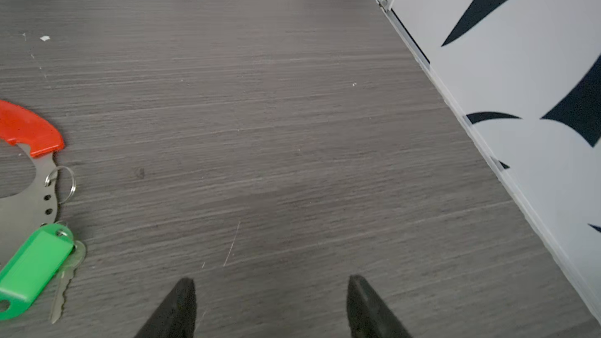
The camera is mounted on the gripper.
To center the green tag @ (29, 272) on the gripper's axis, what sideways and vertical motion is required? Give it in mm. It's 132 millimeters to the left and 47 millimeters down.
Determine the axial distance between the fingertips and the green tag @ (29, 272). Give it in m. About 0.044 meters, forward only.
